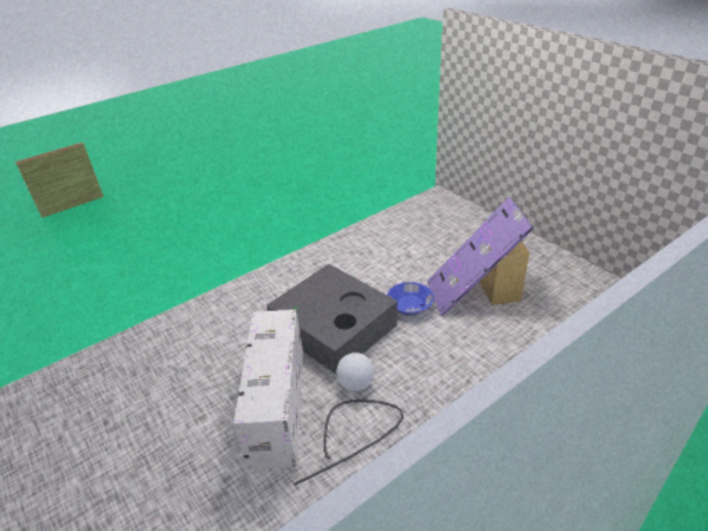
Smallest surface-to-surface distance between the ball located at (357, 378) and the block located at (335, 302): 0.008 m
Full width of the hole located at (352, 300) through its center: 0.052 m
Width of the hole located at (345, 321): 0.044 m
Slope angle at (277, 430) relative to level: 90 degrees
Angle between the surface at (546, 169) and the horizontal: 90 degrees
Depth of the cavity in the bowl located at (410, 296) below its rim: 0.023 m
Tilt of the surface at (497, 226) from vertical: 40 degrees
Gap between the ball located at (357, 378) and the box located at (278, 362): 0.067 m
